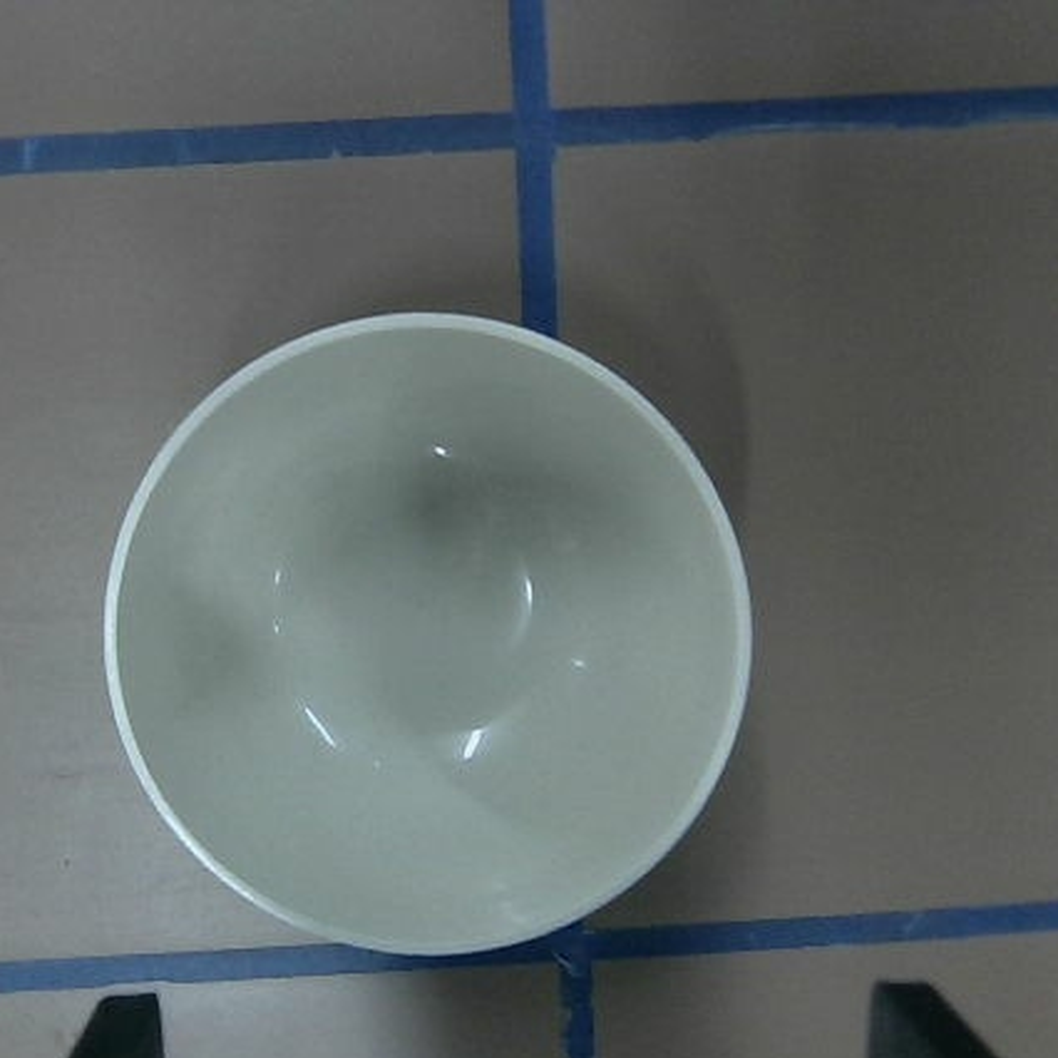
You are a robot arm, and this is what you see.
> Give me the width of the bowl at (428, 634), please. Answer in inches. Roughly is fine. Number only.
6
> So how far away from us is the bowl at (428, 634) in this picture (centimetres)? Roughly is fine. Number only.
34
